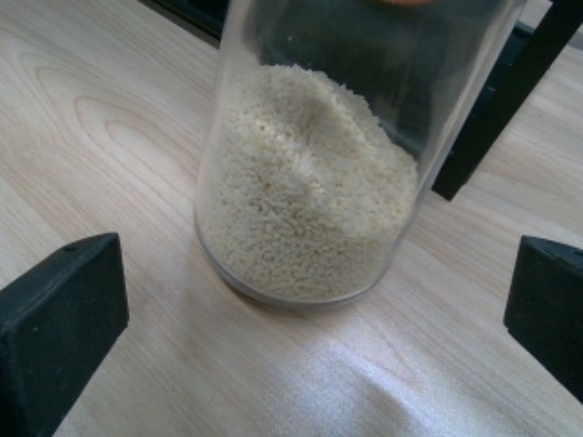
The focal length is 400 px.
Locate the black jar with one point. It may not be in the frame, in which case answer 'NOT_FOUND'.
NOT_FOUND

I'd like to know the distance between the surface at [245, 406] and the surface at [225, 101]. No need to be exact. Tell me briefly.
9 centimetres or so.

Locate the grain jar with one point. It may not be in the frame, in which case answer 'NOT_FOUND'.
[314, 182]

